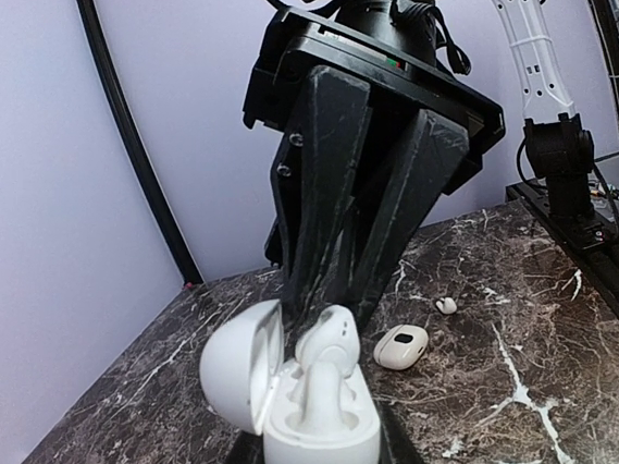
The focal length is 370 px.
At what distance from the camera does the glossy white plastic charging case seen at (320,442) appear? In mm, please. 59
Is point (40,246) nearer than 700 millimeters to the camera or not? yes
What's the distance between the glossy white plastic charging case seen at (320,442) and point (495,75)? In mm, please. 696
What's the z-distance of point (84,160) from the camera? In mm, please. 652
Estimate how far from the lens point (495,75) is. In mm, please. 579
